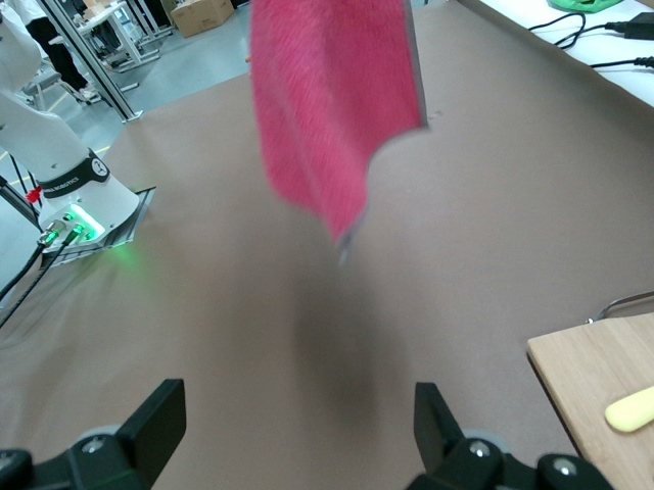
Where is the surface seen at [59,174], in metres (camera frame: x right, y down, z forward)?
(-0.502, -0.135, 0.729)

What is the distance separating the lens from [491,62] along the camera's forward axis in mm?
836

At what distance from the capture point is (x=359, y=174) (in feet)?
0.815

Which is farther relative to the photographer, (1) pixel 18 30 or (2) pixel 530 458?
(1) pixel 18 30

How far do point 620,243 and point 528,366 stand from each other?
192 millimetres

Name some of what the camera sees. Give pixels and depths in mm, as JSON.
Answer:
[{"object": "cloth", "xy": [333, 112], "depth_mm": 254}]

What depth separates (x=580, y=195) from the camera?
510 mm

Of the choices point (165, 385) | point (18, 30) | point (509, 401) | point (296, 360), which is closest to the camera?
point (165, 385)

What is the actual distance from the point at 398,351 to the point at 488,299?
0.120 meters

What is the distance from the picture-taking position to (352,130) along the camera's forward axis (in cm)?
26.6

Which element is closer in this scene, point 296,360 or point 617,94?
point 296,360

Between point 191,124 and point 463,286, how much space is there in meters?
0.962

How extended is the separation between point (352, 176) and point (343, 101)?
0.188 ft

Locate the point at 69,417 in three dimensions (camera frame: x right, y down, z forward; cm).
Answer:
(-34.5, 22.7, 52.0)

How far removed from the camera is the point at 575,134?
23.42 inches

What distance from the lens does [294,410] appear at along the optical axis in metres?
0.428

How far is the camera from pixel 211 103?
4.001ft

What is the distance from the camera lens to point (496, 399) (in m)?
0.372
